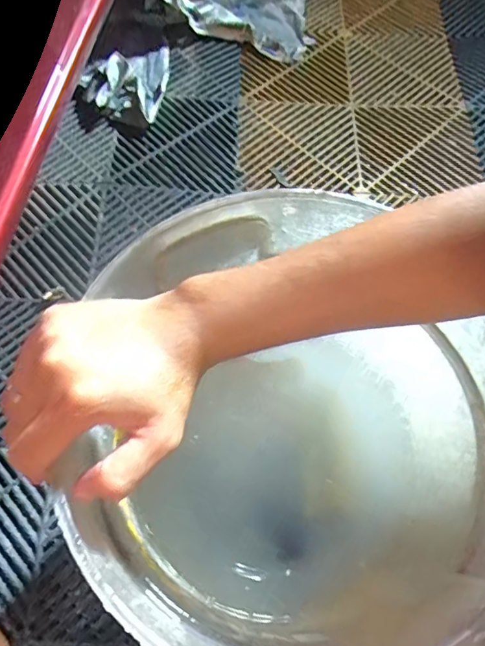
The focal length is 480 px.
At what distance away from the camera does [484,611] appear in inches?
10.17

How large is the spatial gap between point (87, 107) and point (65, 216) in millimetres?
191

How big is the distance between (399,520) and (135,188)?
567mm

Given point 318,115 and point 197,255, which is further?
point 318,115

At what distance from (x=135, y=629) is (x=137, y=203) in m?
0.593

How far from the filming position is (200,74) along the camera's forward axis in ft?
2.719

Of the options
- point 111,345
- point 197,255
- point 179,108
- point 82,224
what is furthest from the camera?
point 179,108

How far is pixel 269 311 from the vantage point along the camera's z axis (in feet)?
0.917

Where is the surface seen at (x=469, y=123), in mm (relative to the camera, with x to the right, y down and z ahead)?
(377, -331, 809)

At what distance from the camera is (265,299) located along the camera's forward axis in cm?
28.0

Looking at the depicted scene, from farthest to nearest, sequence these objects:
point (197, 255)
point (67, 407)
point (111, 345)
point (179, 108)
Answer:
1. point (179, 108)
2. point (197, 255)
3. point (111, 345)
4. point (67, 407)

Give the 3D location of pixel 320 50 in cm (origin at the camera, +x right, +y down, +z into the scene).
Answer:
(13.6, -47.3, 85.3)

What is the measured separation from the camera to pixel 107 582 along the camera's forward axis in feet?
0.782

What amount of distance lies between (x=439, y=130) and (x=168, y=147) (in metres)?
0.437

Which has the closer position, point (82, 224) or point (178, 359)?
point (178, 359)

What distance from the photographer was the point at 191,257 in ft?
1.224

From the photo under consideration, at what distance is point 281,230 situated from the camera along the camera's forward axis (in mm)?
394

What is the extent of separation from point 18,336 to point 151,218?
24.6cm

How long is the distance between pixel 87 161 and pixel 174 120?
15.5cm

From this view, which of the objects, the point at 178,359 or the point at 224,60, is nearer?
the point at 178,359

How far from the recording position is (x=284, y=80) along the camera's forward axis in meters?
0.838

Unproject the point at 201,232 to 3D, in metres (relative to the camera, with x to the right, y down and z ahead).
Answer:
(-0.030, -0.068, 0.362)

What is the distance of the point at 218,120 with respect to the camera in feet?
2.591
